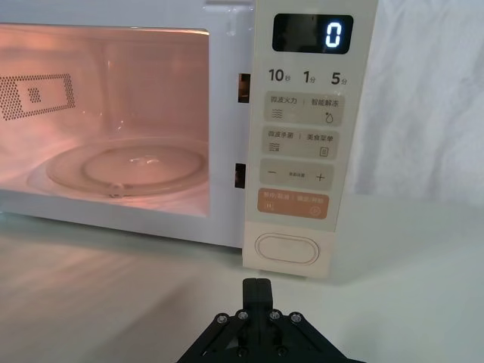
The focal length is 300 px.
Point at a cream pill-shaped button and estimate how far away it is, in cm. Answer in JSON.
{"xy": [286, 248], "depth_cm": 26.8}
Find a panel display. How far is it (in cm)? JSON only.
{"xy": [311, 34], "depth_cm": 20.0}
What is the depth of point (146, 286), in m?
0.28
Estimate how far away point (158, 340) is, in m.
0.22
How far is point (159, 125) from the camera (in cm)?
53.7
